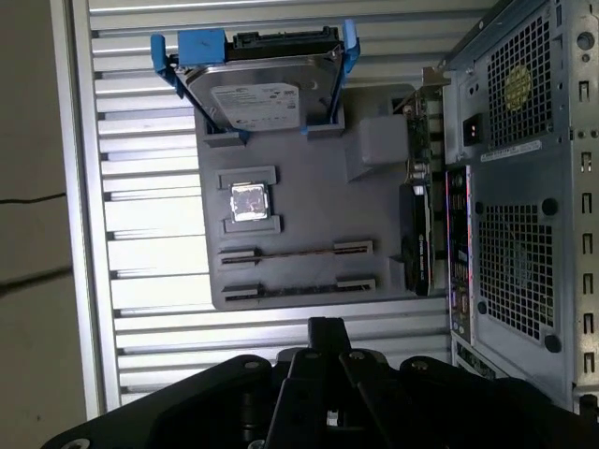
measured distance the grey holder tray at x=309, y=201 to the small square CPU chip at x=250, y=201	5.6 cm
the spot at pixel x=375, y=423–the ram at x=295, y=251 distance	28.4 cm
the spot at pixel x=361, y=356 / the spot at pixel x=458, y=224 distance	25.5 cm
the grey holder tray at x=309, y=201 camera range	35.8 cm
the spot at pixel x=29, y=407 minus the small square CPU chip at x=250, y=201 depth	80.8 cm
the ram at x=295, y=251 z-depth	35.9 cm
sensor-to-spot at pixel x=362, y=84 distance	36.2 cm
